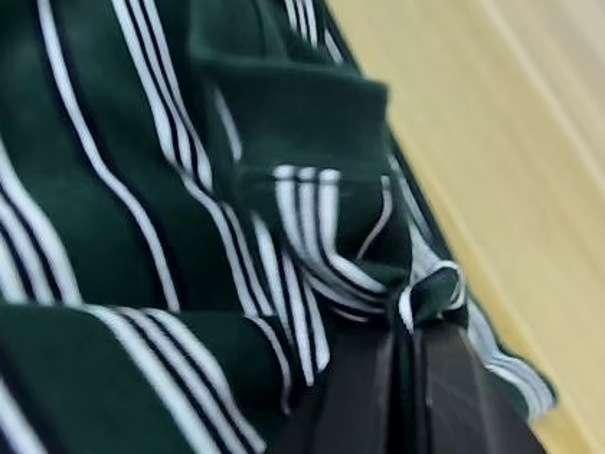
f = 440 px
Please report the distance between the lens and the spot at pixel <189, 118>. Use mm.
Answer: Close to 141 mm.
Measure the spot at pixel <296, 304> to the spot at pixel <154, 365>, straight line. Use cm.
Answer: Roughly 3.2 cm.
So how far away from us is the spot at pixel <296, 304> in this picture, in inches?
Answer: 4.0 in.
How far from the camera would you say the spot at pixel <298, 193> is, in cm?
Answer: The spot at pixel <298, 193> sits about 10.3 cm away.
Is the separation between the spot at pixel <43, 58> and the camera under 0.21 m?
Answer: yep
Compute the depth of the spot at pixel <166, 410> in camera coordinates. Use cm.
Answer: Close to 8.7 cm.
